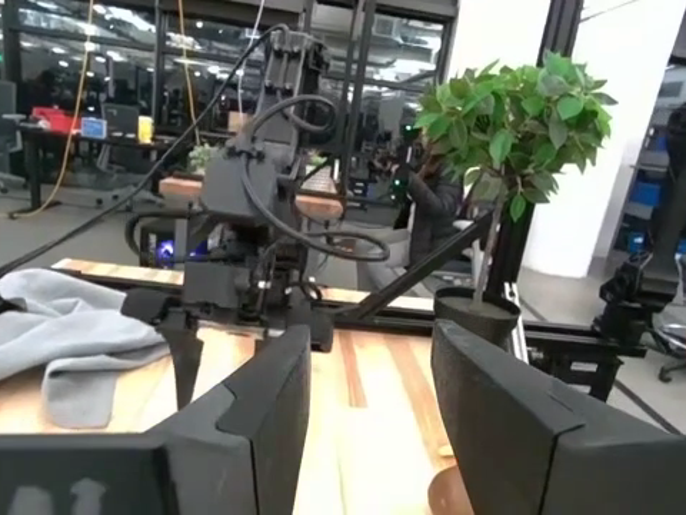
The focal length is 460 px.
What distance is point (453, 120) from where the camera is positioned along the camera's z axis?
22.42 inches

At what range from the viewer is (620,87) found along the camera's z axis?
4248 millimetres

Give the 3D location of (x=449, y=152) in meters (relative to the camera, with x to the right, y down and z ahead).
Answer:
(0.135, -0.134, 0.596)

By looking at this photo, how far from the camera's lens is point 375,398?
568 millimetres

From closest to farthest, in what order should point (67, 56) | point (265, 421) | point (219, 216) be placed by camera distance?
point (265, 421) → point (219, 216) → point (67, 56)

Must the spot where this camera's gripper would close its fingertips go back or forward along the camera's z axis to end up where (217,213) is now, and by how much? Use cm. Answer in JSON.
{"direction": "forward", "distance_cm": 25.3}

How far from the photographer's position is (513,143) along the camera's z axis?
572 mm

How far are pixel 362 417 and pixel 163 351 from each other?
0.261 m

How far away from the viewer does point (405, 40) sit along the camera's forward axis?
4483 millimetres

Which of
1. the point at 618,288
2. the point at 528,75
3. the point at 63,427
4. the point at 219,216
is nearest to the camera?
the point at 219,216

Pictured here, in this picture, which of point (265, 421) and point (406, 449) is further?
point (406, 449)

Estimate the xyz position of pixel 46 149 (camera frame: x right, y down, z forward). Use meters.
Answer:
(-2.908, -1.057, 4.405)

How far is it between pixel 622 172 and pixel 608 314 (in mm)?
4746

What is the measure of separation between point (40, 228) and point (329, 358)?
13.391 ft

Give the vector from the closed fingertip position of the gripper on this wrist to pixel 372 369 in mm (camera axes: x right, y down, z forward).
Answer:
(33, 134, 526)

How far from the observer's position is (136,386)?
0.507m

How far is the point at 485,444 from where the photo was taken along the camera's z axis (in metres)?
0.078

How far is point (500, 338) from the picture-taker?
64.1 cm

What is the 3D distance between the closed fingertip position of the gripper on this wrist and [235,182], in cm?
28.6

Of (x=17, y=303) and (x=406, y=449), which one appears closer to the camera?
(x=406, y=449)

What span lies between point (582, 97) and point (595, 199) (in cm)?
457.8

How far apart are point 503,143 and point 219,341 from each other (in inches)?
17.82

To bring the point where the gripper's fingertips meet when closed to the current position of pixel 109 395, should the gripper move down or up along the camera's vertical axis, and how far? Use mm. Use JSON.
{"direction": "down", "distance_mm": 126}

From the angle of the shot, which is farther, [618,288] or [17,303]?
[618,288]

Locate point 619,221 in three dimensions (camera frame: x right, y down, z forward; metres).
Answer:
(2.964, -0.391, 5.053)

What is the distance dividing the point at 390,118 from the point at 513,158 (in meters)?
3.820

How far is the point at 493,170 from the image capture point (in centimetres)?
61.6
